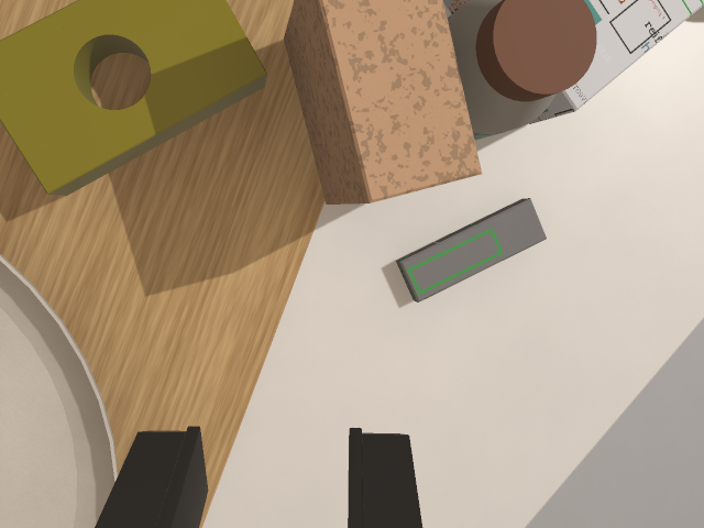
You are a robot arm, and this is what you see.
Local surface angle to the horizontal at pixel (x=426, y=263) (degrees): 0
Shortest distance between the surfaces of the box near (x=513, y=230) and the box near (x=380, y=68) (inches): 1
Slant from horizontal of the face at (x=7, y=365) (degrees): 0
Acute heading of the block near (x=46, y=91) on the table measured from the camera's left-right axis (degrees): 30
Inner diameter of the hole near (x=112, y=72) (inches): 1
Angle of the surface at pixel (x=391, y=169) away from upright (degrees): 90
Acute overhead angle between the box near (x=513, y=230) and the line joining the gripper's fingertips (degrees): 26
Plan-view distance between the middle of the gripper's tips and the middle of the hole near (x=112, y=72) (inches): 4
